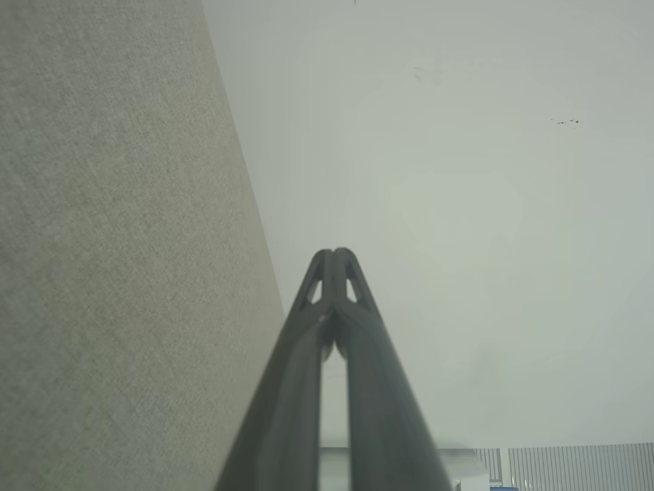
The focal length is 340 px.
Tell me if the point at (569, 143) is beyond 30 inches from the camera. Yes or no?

no

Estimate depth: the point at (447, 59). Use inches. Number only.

19.3

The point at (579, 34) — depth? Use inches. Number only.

17.7

